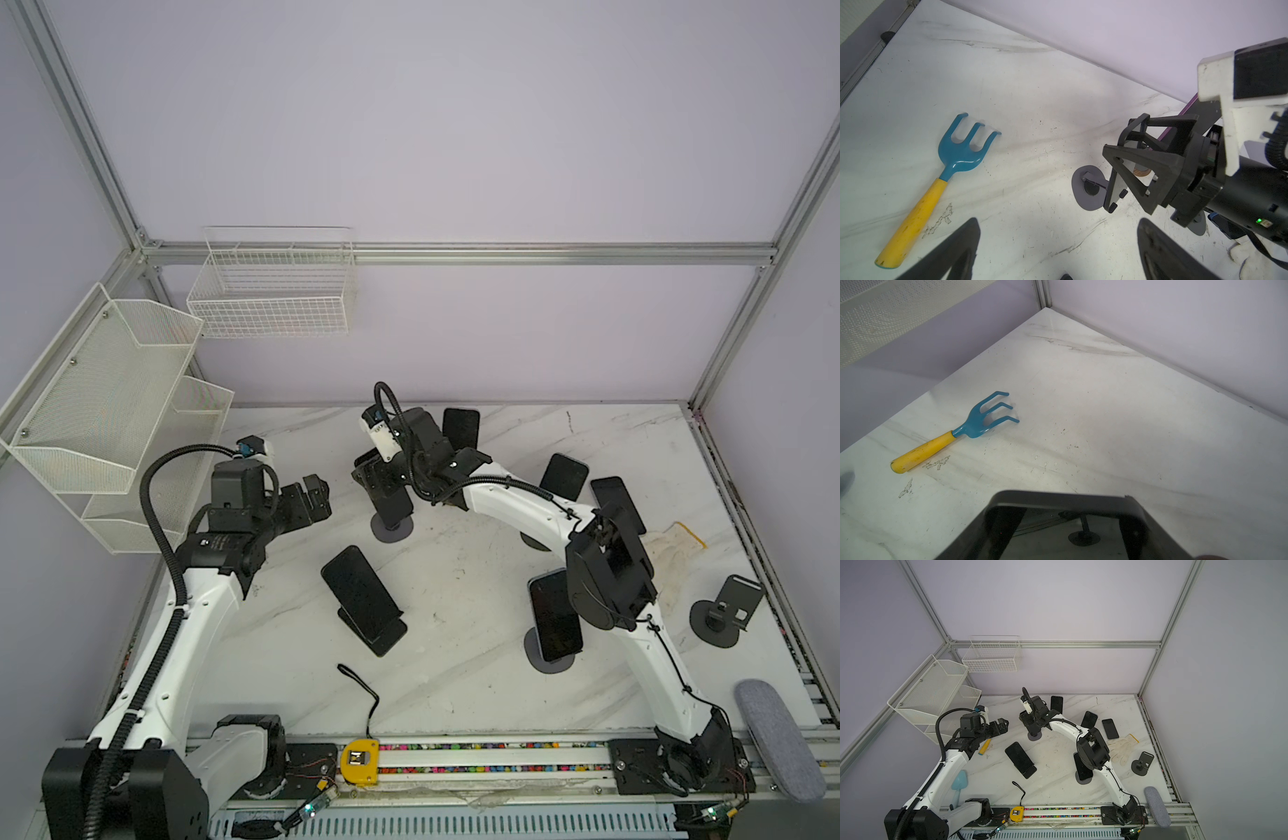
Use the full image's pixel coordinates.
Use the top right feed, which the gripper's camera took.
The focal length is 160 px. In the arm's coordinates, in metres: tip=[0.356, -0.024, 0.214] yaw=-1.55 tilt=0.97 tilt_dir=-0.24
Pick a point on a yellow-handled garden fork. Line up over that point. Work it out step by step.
Yellow-handled garden fork: pixel (961, 155)
Where the gripper would land: (1020, 222)
Offset right in the image ≈ -0.103 m
Offset up in the image ≈ 0.089 m
Image right, in the arm's axes = (cos(yaw), sin(yaw)) = (cos(-1.55), sin(-1.55)) = (0.021, -1.000)
Image up, in the arm's axes = (-sin(yaw), cos(yaw)) = (1.000, 0.021)
Move = offset right × image right + offset up × image up = -0.103 × (0.021, -1.000) + 0.089 × (1.000, 0.021) = (0.087, 0.105) m
Target = tip + move = (0.356, -0.024) + (0.087, 0.105) = (0.443, 0.081) m
Distance to move = √(0.087² + 0.105²) = 0.136 m
Lined up before the move (within 0.02 m)? 0.136 ≥ 0.02, so no
